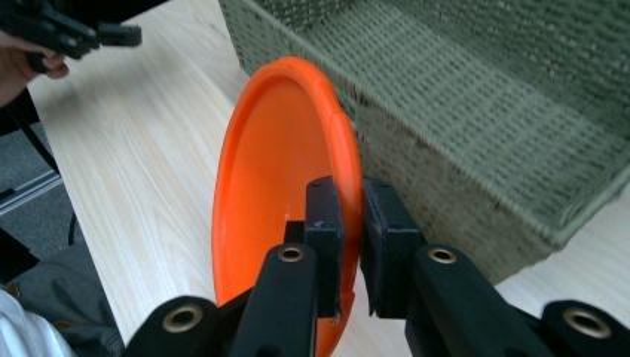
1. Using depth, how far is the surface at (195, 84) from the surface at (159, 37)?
13.3 cm
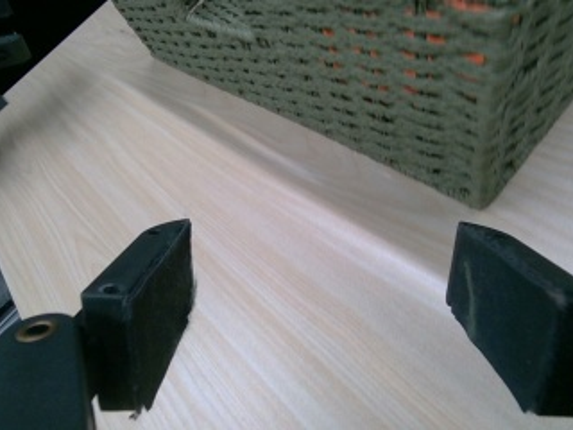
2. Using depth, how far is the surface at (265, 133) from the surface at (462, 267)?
22.7 cm
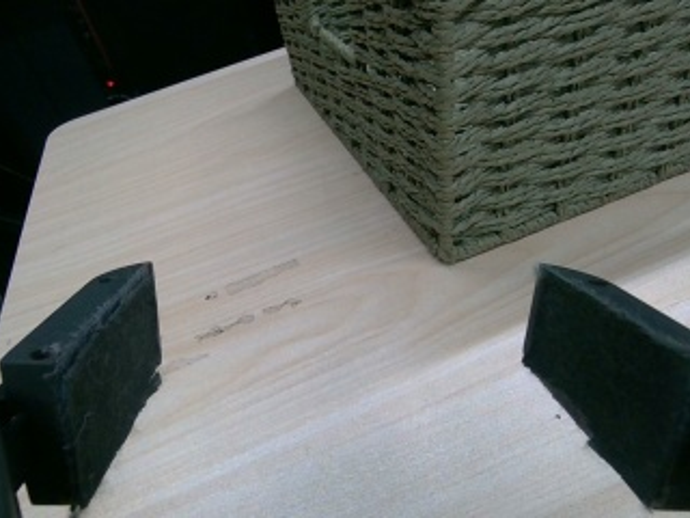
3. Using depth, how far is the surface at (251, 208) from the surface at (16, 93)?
101.9 cm
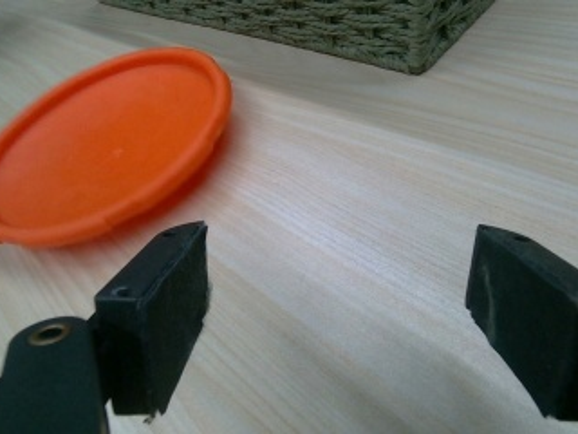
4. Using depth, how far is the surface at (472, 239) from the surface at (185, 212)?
12.7 cm
